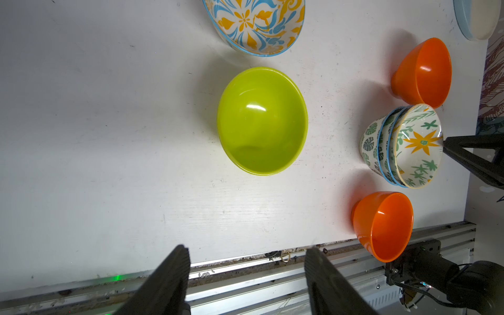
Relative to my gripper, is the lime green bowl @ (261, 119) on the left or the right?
Right, no doubt.
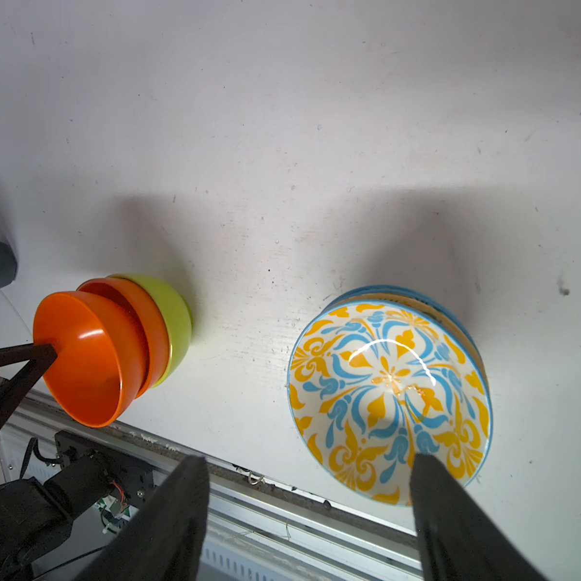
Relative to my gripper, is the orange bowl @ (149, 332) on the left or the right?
Left, no doubt.
